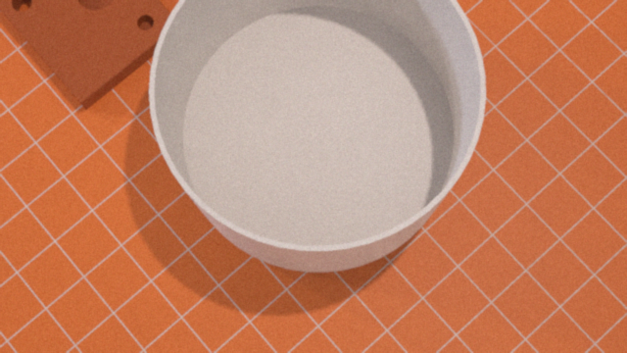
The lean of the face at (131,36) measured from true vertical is 90 deg.
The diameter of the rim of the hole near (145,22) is 8 millimeters.
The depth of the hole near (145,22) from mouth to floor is 7 millimeters.
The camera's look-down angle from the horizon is 76 deg.
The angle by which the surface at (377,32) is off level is 0 deg.
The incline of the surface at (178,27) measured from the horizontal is 89 deg.
